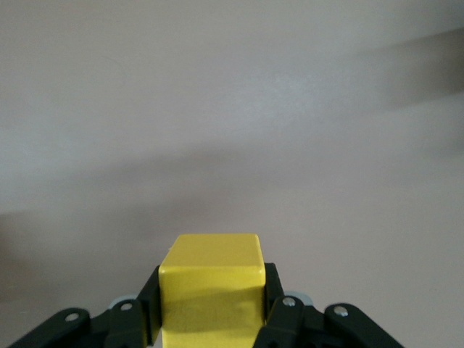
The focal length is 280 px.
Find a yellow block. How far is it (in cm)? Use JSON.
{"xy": [212, 273], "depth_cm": 13.0}
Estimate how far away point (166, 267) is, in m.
0.133
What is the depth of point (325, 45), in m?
0.452
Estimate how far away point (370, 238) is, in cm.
50.6
